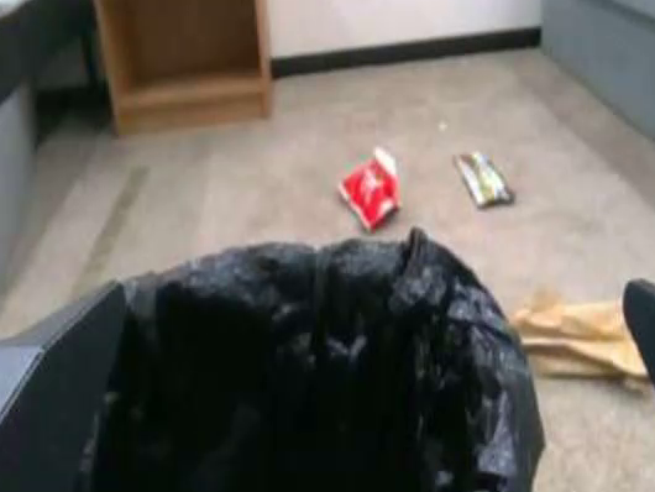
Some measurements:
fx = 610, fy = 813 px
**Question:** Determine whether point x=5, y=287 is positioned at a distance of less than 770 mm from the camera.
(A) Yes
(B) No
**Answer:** (B)

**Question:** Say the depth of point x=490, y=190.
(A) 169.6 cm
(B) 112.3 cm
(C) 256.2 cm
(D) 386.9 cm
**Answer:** (B)

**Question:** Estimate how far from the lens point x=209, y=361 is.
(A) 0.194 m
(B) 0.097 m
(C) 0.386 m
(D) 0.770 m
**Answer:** (C)

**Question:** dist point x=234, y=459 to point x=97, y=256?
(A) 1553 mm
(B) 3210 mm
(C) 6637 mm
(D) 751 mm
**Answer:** (D)

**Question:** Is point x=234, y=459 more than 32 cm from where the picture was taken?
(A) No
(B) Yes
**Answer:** (B)

